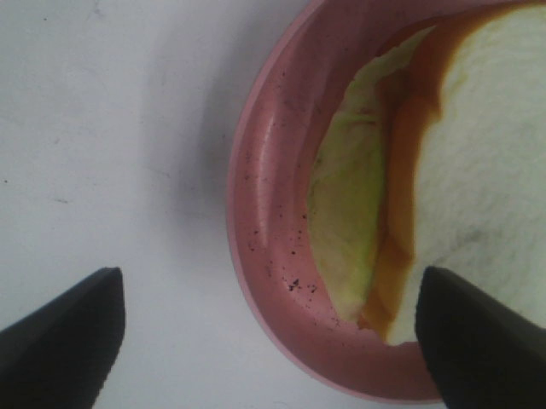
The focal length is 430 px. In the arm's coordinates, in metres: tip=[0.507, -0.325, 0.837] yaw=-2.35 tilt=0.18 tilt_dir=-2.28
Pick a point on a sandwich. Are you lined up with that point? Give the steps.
Sandwich: at (486, 170)
Spot straight below the gripper: (241, 206)
Offset right in the picture ≈ 0.089 m
Offset up in the picture ≈ 0.023 m
Picture right, in the arm's axes = (cos(yaw), sin(yaw)) = (cos(-2.35), sin(-2.35)) = (-0.703, -0.711)
Picture up, in the arm's axes = (-sin(yaw), cos(yaw)) = (0.711, -0.703)
Move = offset right × picture right + offset up × picture up = 0.089 × (-0.703, -0.711) + 0.023 × (0.711, -0.703) = (-0.046, -0.079) m
New position = tip + move = (0.507, -0.325) + (-0.046, -0.079) = (0.461, -0.404) m
Length of the move = √((-0.046)² + (-0.079)²) = 0.091 m
Lined up (within 0.02 m)? 0.091 ≥ 0.02, so no
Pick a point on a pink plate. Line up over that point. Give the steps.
Pink plate: at (260, 221)
Spot straight below the gripper: (241, 206)
Offset right in the picture ≈ 0.009 m
Offset up in the picture ≈ -0.012 m
Picture right, in the arm's axes = (cos(yaw), sin(yaw)) = (cos(-2.35), sin(-2.35)) = (-0.703, -0.711)
Picture up, in the arm's axes = (-sin(yaw), cos(yaw)) = (0.711, -0.703)
Move = offset right × picture right + offset up × picture up = 0.009 × (-0.703, -0.711) + (-0.012) × (0.711, -0.703) = (-0.015, 0.002) m
New position = tip + move = (0.507, -0.325) + (-0.015, 0.002) = (0.492, -0.323) m
Length of the move = √((-0.015)² + 0.002²) = 0.015 m
Lined up to begin with (within 0.02 m)? 0.015 < 0.02, so yes
